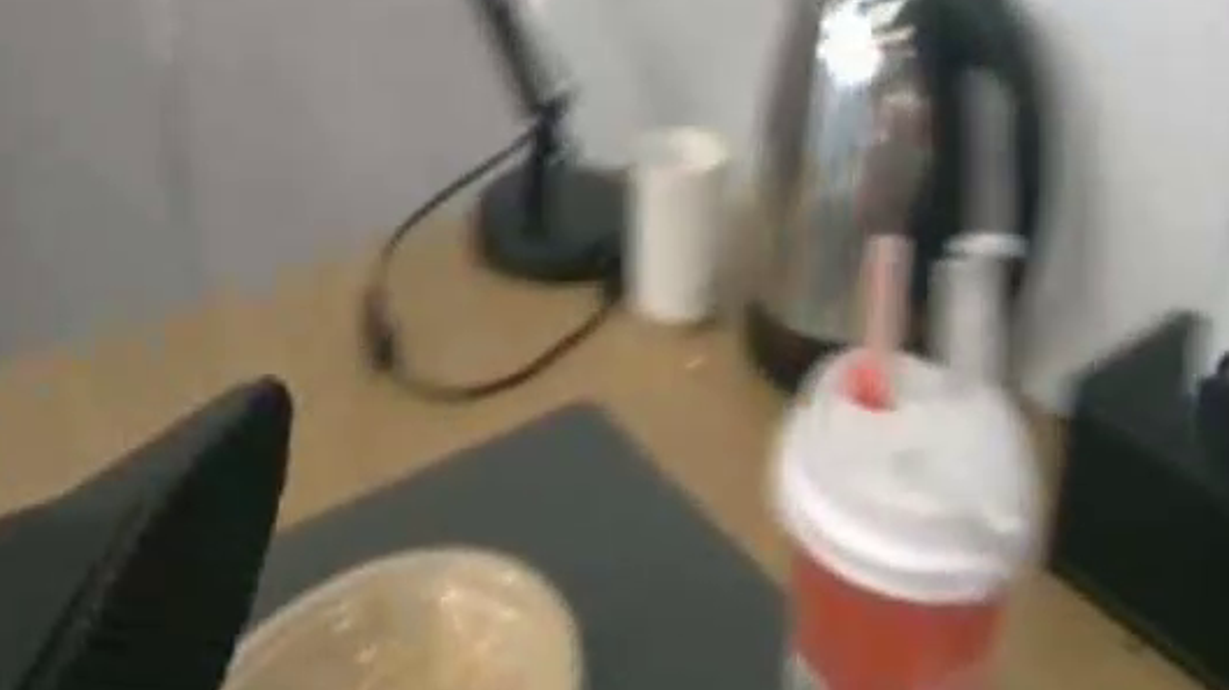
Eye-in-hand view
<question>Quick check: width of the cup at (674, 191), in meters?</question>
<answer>0.069 meters</answer>
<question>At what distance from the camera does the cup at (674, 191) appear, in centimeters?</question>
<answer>81.1 centimeters</answer>
